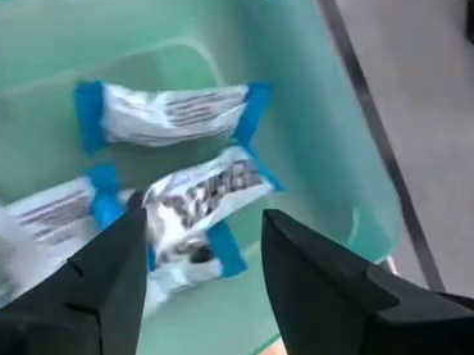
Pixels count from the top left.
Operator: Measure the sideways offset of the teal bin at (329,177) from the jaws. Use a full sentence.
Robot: The side-to-side move that centers the gripper on the teal bin at (329,177) is 5.5 centimeters right.
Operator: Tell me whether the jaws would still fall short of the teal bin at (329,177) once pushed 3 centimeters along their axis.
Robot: yes
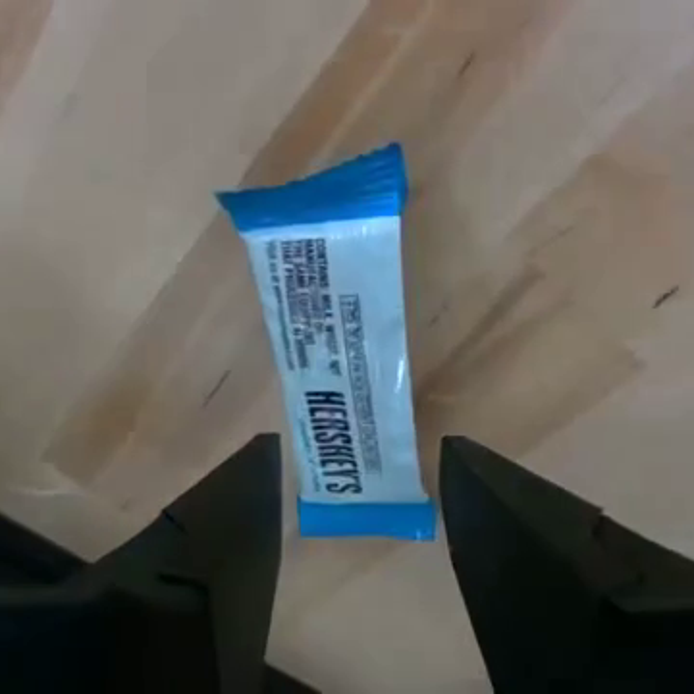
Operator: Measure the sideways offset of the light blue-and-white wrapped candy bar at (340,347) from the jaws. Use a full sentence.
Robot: The side-to-side move that centers the gripper on the light blue-and-white wrapped candy bar at (340,347) is 0.4 centimeters left.
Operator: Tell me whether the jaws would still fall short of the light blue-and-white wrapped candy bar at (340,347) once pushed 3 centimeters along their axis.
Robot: no
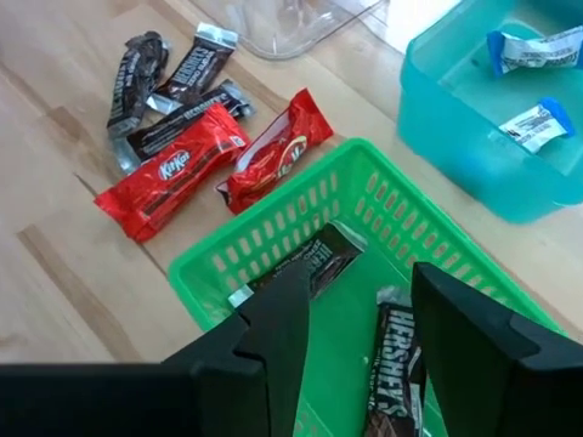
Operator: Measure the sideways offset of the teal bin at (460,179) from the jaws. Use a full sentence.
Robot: The side-to-side move that centers the gripper on the teal bin at (460,179) is 6.9 centimeters right.
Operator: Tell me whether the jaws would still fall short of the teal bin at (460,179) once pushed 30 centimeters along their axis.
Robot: no
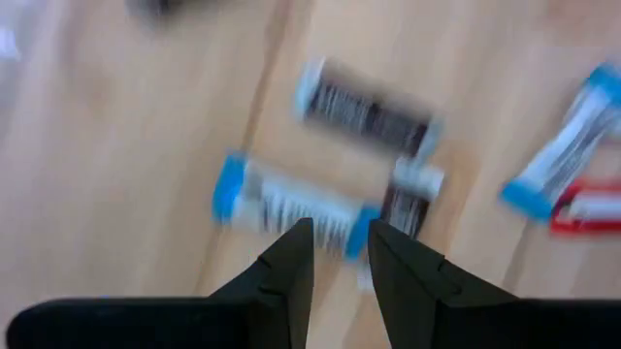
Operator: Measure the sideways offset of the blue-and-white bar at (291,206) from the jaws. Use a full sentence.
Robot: The side-to-side move that centers the gripper on the blue-and-white bar at (291,206) is 2.3 centimeters left.
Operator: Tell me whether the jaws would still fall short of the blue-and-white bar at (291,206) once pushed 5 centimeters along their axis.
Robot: yes
